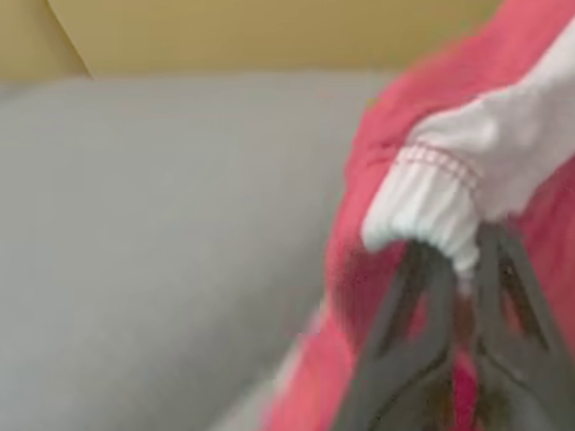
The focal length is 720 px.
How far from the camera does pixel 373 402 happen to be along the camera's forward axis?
0.075 meters

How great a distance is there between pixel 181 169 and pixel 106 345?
21.8 centimetres

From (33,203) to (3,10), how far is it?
1.026 meters

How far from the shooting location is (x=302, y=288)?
509 millimetres

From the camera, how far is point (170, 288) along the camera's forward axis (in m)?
0.519

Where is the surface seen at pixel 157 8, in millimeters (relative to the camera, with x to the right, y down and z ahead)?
(-198, -329, 1194)

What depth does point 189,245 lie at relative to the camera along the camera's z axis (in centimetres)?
55.2

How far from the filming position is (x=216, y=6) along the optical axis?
3.477 feet

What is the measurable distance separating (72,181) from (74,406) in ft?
1.128

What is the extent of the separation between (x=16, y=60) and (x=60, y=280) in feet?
4.187

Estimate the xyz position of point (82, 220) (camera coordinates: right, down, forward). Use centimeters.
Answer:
(-16.7, 0.4, 66.1)

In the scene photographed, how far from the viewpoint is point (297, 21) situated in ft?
3.070

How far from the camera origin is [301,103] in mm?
744

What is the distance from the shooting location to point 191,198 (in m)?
0.610

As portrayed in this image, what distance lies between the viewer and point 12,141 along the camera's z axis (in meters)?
1.041

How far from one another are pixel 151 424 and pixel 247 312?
8.8 centimetres

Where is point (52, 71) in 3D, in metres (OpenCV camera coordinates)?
(-0.477, -0.304, 1.632)

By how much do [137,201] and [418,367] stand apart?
22.97 inches
